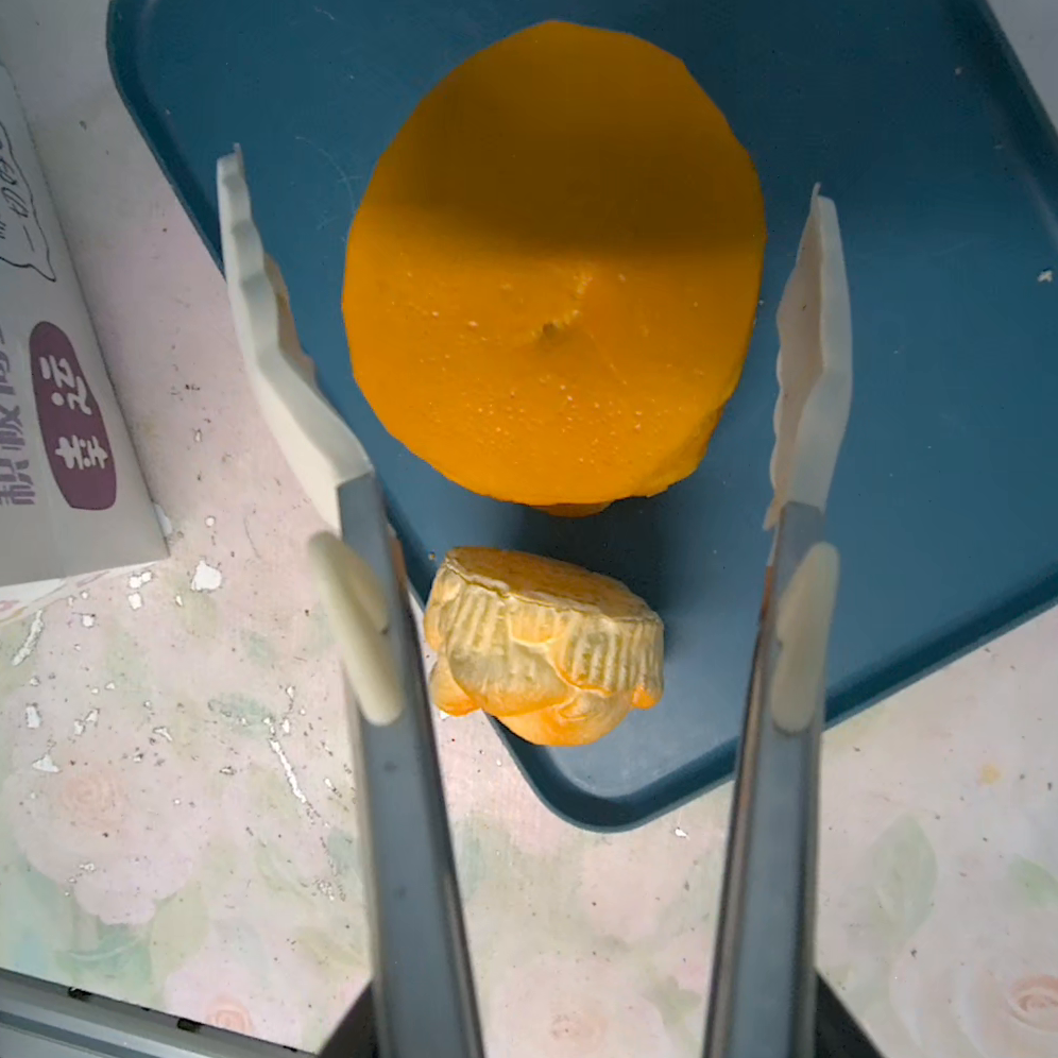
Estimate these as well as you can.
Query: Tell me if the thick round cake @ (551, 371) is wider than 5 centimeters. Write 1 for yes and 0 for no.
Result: 1
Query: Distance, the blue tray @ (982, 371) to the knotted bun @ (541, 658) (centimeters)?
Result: Around 18.3 centimeters.
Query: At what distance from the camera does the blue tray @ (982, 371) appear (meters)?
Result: I'd estimate 0.255 meters.
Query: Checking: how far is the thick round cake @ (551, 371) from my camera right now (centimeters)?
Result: About 19.7 centimeters.
